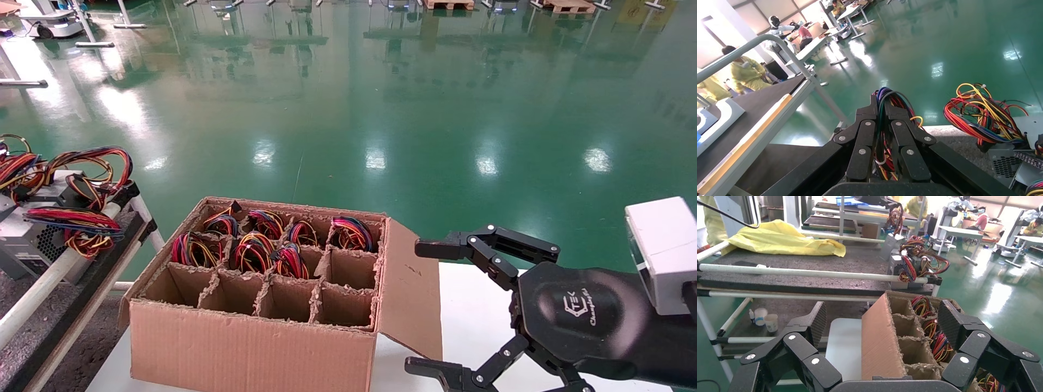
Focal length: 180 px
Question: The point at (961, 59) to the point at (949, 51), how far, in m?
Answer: 0.28 m

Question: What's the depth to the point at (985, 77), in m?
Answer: 1.87 m

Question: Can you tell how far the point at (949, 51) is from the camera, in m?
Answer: 2.50 m

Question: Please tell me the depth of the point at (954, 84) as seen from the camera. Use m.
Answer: 2.05 m

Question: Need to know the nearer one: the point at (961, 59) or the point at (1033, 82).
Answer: the point at (1033, 82)

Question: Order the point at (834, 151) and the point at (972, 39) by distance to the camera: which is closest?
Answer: the point at (834, 151)

